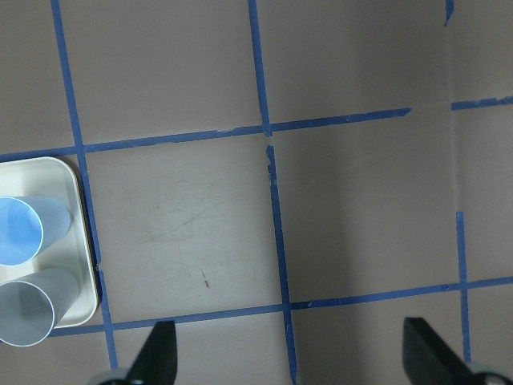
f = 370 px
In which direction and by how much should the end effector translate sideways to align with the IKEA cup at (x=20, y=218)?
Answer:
12.1 inches left
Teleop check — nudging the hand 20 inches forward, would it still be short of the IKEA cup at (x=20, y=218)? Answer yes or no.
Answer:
no
